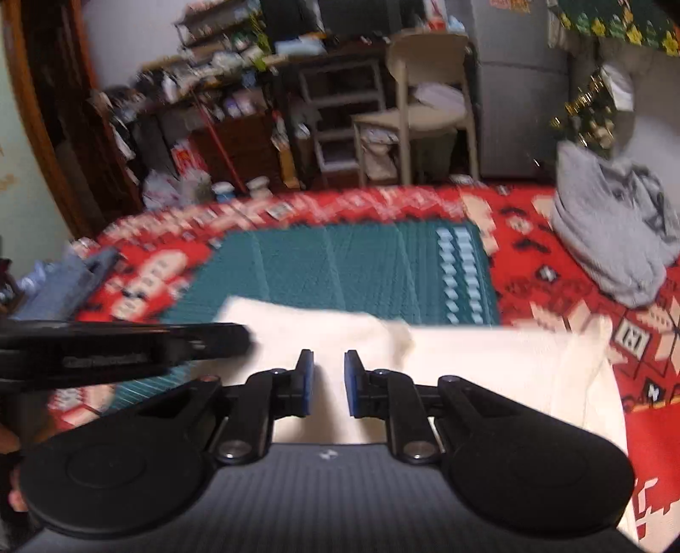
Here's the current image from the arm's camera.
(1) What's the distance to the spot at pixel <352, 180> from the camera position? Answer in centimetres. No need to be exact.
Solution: 168 centimetres
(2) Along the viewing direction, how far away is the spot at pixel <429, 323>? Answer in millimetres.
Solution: 222 millimetres
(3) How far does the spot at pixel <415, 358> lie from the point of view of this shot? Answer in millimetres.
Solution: 182 millimetres
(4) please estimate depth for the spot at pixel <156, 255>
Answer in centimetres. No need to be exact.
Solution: 40 centimetres
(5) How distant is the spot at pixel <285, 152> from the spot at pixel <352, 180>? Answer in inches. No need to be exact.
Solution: 16 inches
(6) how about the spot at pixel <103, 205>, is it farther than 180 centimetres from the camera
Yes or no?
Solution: Yes
